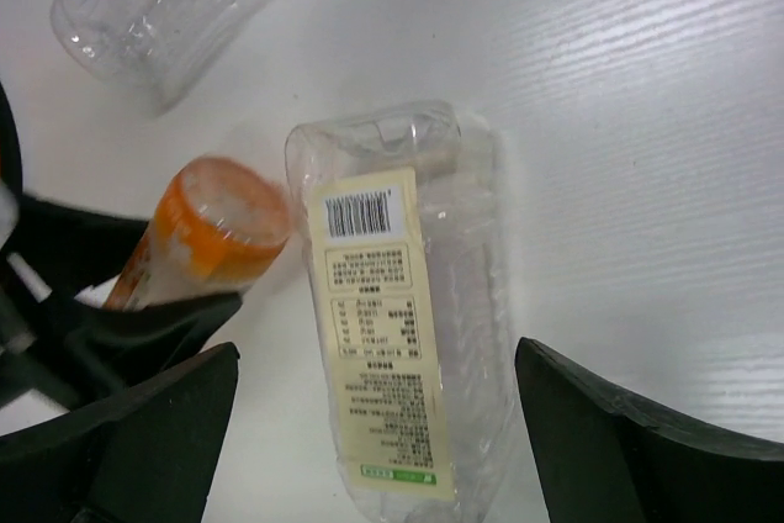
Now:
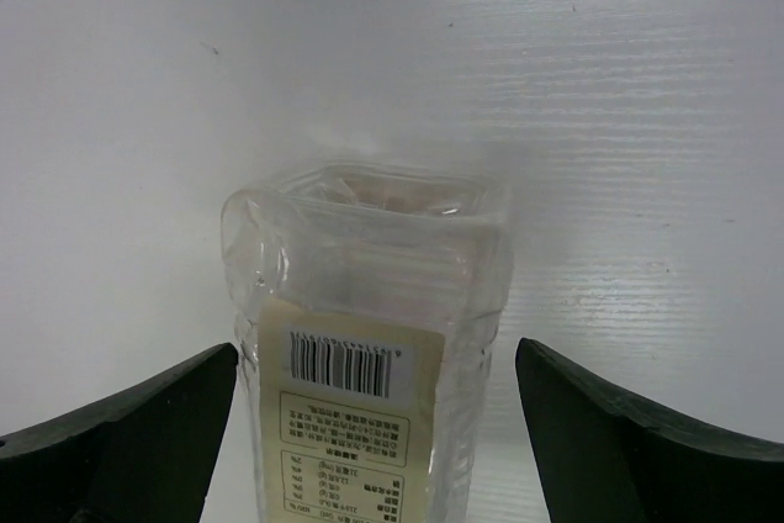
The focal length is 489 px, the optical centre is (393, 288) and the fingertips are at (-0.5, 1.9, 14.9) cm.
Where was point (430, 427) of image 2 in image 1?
[421, 243]
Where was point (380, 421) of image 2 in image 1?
[388, 251]
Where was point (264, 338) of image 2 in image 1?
[311, 212]
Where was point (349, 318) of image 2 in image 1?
[358, 180]
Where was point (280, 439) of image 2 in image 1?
[329, 291]
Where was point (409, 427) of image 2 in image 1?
[408, 249]
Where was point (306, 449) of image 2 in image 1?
[346, 293]
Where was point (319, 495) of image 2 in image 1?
[361, 333]
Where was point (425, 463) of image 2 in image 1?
[424, 277]
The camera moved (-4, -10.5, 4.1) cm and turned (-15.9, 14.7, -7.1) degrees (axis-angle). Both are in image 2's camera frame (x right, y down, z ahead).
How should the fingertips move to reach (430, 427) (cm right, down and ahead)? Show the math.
Match in image 1: (421, 243)
Lens distortion: small
Corrected for the turn = (421, 243) rotated by (15.9, -14.7, 7.1) degrees = (306, 92)
Disparity in y = 92 - 427 = -335 px
Pixels from centre = 92 - 288 = -196 px
Depth = (focal length * move down - pixels from centre * move ahead) / disparity = (489 * (-10.5) - (-196) * 4.1) / (-335) = (-5134.5 - (-803.6)) / (-335) = -4330.9 / (-335) = 12.9 cm
Right of the camera = (x - centre x) * depth / focal length = (430 - 393) * 12.9 / 489 = 1.0 cm
Down from the camera = (y - centre y) * depth / focal length = (427 - 288) * 12.9 / 489 = 3.7 cm
From the fingertips = (right, down, depth) - fingertips = (1.0, 3.7, 12.9) - (-0.5, 1.9, 14.9) = (1.5, 1.8, -2.0) cm
Between the fingers? maybe
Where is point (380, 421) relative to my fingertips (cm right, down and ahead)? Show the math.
Match in image 1: (388, 251)
Lens distortion: small
Corrected for the turn = (388, 251) rotated by (15.9, -14.7, 7.1) degrees = (269, 95)
Disparity in y = 95 - 421 = -326 px
Pixels from centre = 95 - 288 = -193 px
Depth = (focal length * move down - pixels from centre * move ahead) / disparity = (489 * (-10.5) - (-193) * 4.1) / (-326) = (-5134.5 - (-791.3)) / (-326) = -4343.2 / (-326) = 13.3 cm
Right of the camera = (x - centre x) * depth / focal length = (380 - 393) * 13.3 / 489 = -0.4 cm
Down from the camera = (y - centre y) * depth / focal length = (421 - 288) * 13.3 / 489 = 3.6 cm
From the fingertips = (right, down, depth) - fingertips = (-0.4, 3.6, 13.3) - (-0.5, 1.9, 14.9) = (0.1, 1.7, -1.6) cm
Between the fingers? yes
